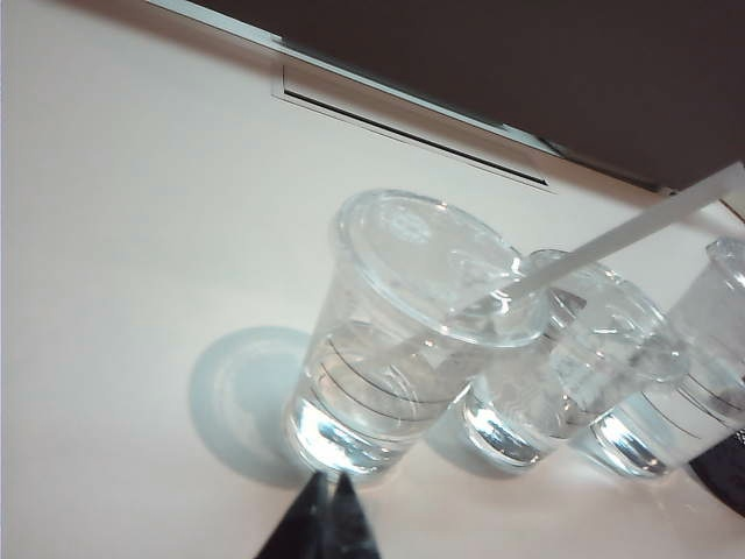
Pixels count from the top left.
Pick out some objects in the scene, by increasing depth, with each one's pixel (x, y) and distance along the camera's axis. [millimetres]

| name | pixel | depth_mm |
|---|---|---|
| white straw | [654, 218] | 174 |
| clear plastic cup | [406, 319] | 186 |
| clear plastic cup | [603, 341] | 253 |
| clear plastic cup | [652, 433] | 336 |
| dark brown panel | [654, 91] | 802 |

